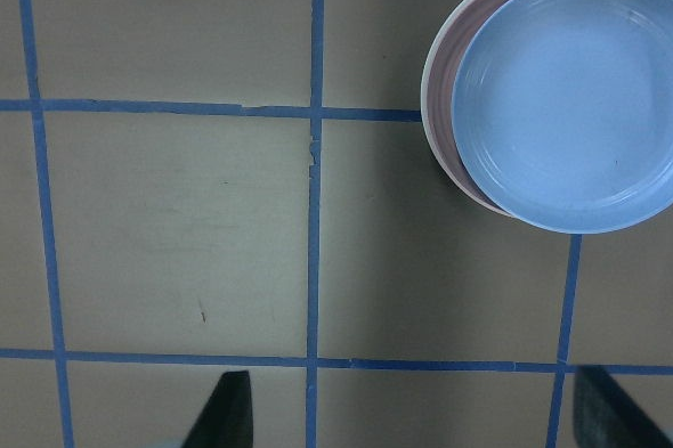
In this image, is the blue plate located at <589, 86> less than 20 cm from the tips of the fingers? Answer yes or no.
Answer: no
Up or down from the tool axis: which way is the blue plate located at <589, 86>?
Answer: up
